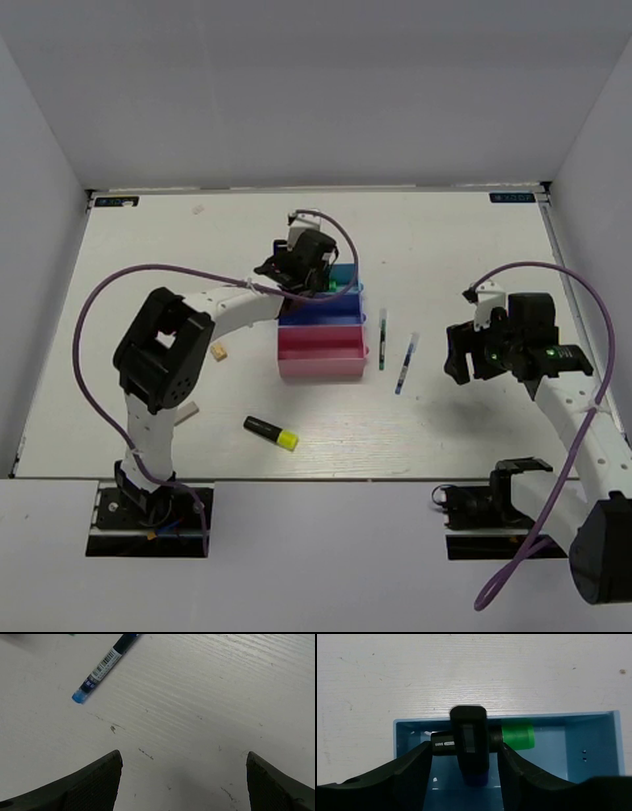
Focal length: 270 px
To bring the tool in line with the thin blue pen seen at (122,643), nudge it left.
